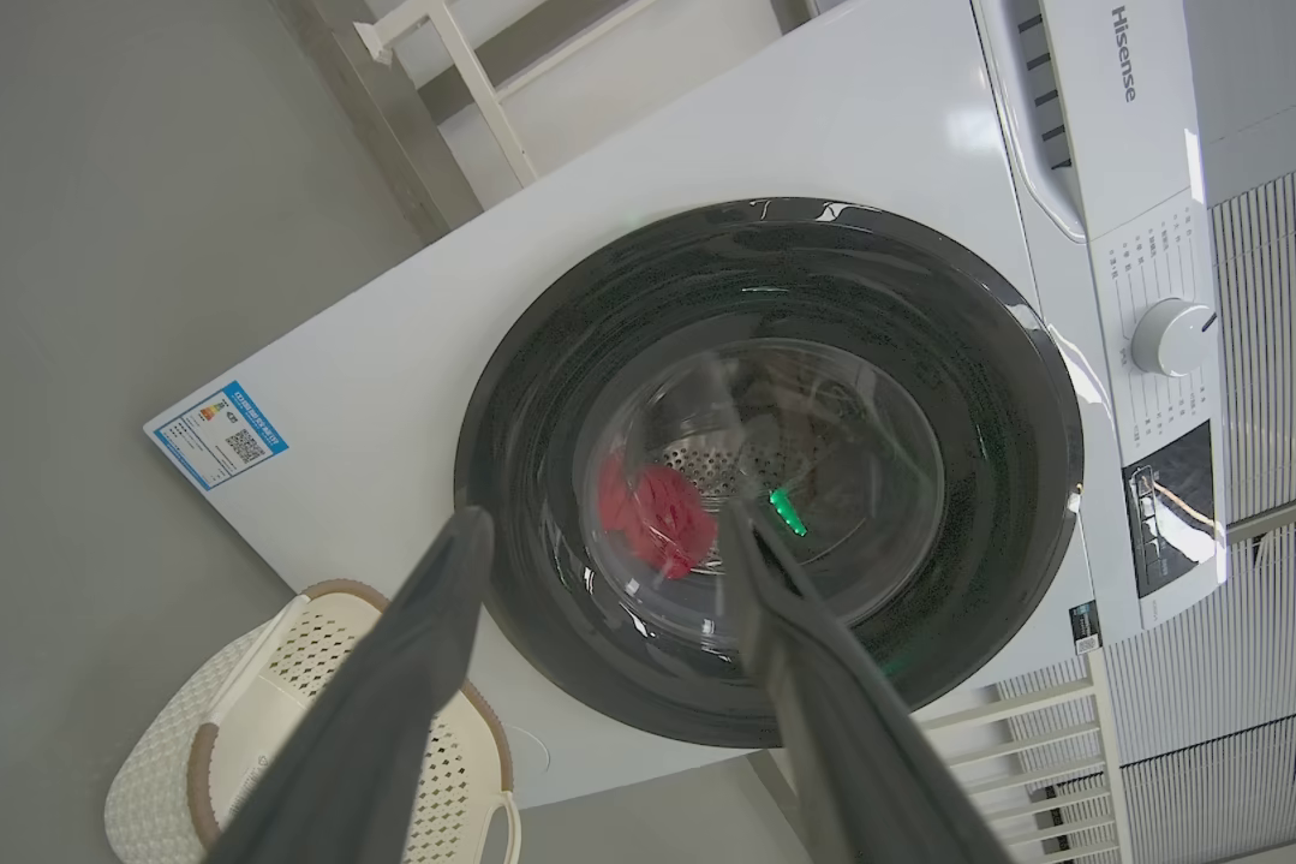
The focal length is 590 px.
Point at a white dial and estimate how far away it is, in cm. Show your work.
Position in the image: (1170, 339)
Opposite edges: (1159, 374), (1182, 299)
Apparent size = √((1182 − 1159)² + (374 − 299)²) = 78 px
Actual size ≈ 5.0 cm
Depth = focal length × actual size / apparent size = 590 × 5.0 / 78 = 37.8 cm
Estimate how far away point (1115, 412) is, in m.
0.416
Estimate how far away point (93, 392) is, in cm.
47.4
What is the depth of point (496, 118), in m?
0.954
